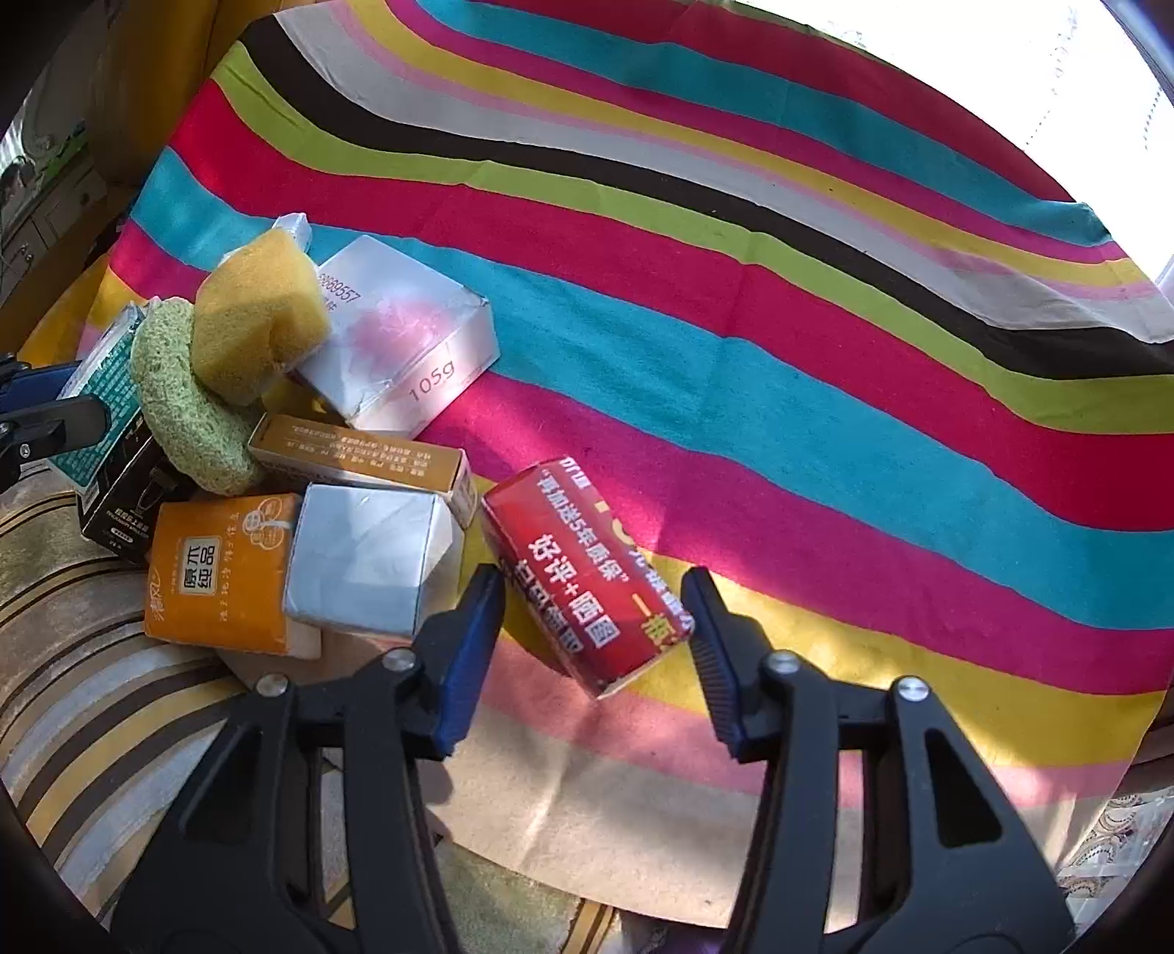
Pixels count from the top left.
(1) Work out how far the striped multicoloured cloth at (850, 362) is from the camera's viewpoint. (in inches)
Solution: Approx. 7.7 in
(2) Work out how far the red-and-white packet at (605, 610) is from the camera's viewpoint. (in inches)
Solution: Approx. 3.8 in
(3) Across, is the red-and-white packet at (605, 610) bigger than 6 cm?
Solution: No
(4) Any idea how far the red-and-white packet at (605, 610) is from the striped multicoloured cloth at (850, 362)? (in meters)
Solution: Approx. 0.178 m
